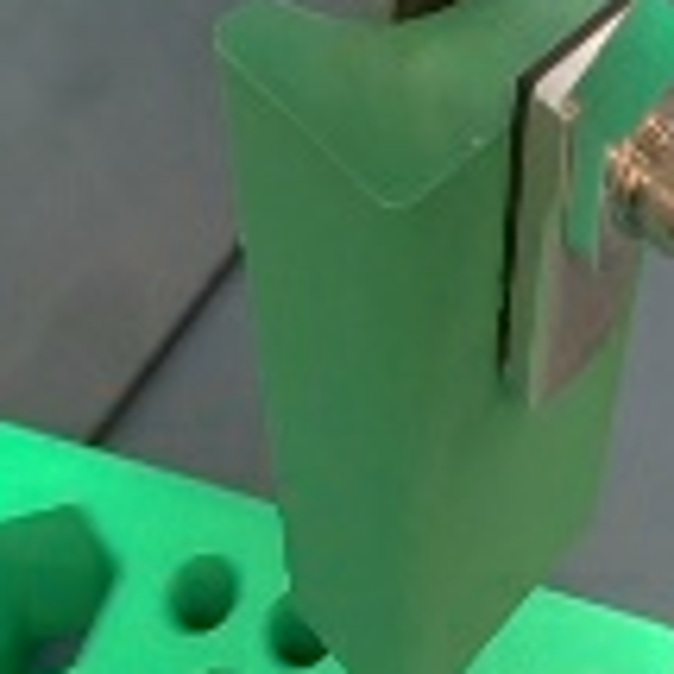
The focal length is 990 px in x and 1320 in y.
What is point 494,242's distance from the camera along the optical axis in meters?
0.129

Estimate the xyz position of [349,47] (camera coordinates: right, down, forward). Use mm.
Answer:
(2, -27, 129)

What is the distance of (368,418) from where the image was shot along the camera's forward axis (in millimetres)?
140

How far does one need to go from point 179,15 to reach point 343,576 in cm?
30.3

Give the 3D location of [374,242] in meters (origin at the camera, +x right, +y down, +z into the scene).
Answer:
(0.005, -0.008, 0.119)

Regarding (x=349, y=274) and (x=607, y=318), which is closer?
(x=349, y=274)

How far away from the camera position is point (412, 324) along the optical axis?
124mm

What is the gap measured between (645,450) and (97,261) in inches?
8.69

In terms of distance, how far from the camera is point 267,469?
38.2 cm

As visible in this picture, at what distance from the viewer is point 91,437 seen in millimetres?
395

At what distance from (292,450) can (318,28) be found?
5.7 centimetres

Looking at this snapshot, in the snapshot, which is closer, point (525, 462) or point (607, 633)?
point (525, 462)

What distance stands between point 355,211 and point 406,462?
0.106 feet

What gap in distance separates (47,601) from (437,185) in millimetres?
257

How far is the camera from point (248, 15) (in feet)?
0.435

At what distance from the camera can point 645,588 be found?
0.334 m

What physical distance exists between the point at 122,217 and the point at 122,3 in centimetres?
6.5

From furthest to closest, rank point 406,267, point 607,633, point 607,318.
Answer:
point 607,633 → point 607,318 → point 406,267

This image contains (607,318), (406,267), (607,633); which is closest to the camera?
(406,267)

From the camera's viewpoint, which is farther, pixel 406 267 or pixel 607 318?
pixel 607 318

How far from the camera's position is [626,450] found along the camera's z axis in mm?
370

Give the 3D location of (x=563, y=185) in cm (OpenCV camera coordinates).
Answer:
(2.7, -1.4, 11.9)

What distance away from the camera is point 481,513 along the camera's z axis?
0.533 ft
